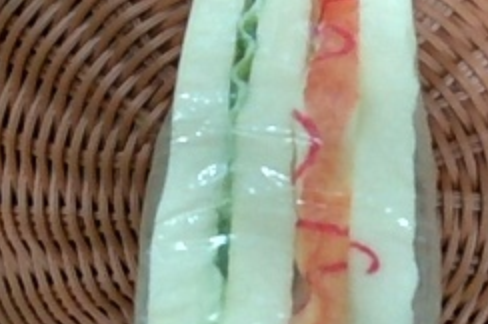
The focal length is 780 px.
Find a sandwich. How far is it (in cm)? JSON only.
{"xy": [285, 225], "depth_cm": 14.2}
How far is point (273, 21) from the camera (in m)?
0.164
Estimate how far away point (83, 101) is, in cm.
21.9
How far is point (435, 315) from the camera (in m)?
0.144
